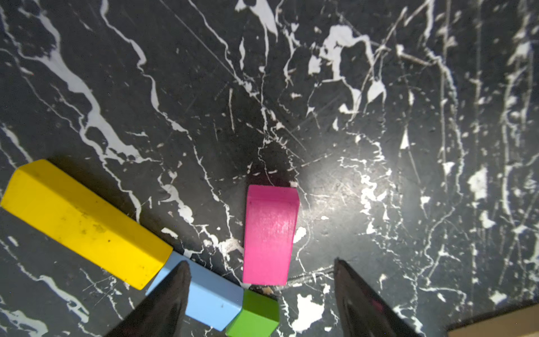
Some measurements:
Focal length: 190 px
the short magenta block near 270,233 physical width: 2.7 cm
closer to camera (the green stub near 256,315 vs the yellow bar near 84,222): the yellow bar
the short magenta block near 270,233 longest visible dimension: 6.1 cm
